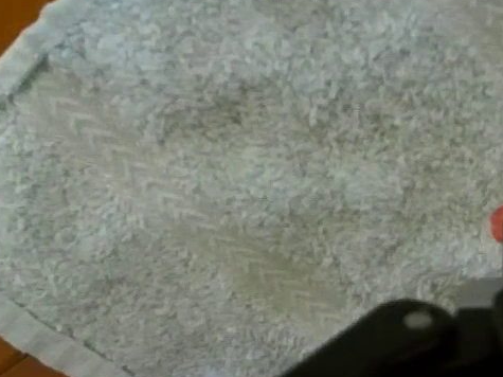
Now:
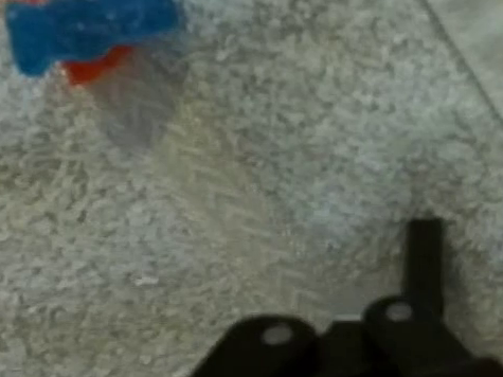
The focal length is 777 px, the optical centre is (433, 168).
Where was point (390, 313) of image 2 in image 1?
on the gripper
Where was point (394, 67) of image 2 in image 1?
out of view
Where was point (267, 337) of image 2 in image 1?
on the gripper
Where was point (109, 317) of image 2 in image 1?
out of view
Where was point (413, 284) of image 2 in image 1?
on the gripper
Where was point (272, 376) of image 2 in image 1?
on the gripper
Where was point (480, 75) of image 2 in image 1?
out of view
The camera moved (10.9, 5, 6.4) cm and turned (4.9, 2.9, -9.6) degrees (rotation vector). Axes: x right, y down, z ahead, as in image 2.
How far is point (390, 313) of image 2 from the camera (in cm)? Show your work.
In image 1: it moves with the camera, so can't triangulate
Depth ≈ 12.3 cm
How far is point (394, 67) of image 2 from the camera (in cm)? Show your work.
In image 1: out of view, so can't triangulate
Depth ≈ 15.1 cm
